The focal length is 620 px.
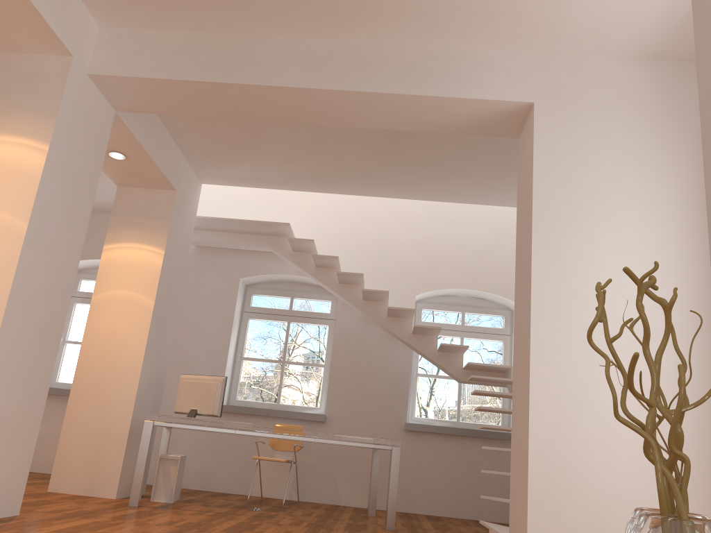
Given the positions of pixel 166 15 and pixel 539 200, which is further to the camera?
pixel 166 15

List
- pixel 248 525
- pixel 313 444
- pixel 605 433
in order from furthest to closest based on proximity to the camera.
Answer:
pixel 313 444
pixel 248 525
pixel 605 433

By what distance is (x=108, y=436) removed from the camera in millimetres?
5633

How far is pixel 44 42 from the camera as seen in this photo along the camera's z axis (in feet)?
13.4

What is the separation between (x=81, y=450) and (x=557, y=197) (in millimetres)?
4642

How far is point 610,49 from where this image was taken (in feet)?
13.8

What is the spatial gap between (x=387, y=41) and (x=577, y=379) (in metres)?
2.60

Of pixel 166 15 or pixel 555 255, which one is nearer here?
pixel 555 255

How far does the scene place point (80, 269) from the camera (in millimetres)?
8526

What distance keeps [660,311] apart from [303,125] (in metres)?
3.37

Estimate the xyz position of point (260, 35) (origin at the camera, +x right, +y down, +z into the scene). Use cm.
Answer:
(-69, -166, 442)

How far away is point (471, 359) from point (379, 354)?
2.56 meters

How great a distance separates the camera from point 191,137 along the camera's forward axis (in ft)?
19.8

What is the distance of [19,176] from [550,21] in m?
3.56

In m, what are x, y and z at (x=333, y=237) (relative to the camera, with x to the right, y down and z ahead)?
(-0.29, -0.38, 8.16)

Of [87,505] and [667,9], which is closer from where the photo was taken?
[667,9]

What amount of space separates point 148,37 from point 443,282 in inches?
186

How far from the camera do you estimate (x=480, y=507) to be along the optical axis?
711cm

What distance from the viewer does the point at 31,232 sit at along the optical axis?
3891 millimetres

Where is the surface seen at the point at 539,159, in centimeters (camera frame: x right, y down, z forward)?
(122, -70, 406)

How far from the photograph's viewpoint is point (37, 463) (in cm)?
745

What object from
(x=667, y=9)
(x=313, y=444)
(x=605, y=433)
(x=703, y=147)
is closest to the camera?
(x=703, y=147)

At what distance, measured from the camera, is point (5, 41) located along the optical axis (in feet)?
13.5
